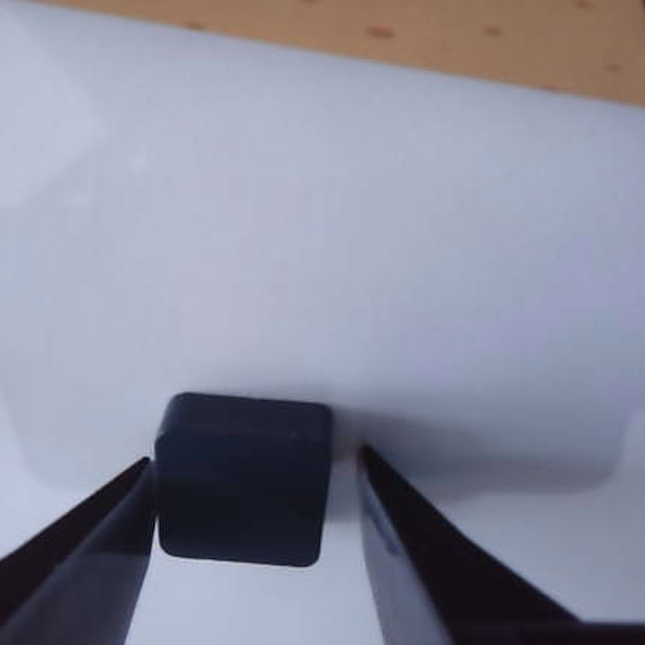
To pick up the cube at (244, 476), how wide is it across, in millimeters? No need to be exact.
30

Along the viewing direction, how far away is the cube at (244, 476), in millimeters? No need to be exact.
114

